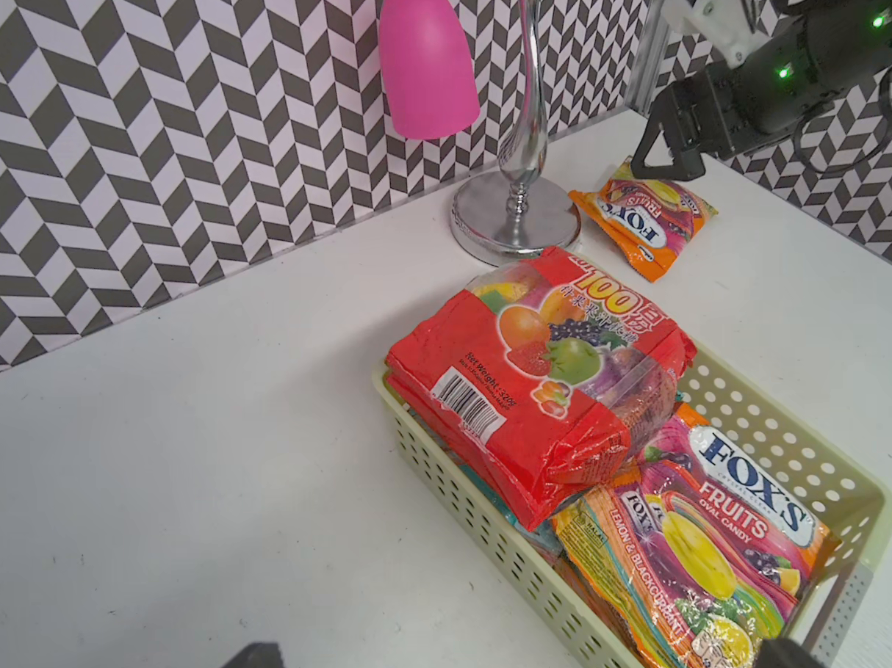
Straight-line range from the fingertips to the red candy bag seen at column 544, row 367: 8.9 inches.
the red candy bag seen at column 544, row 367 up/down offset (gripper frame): 2.1 inches down.
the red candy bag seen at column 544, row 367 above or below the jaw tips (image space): Above.
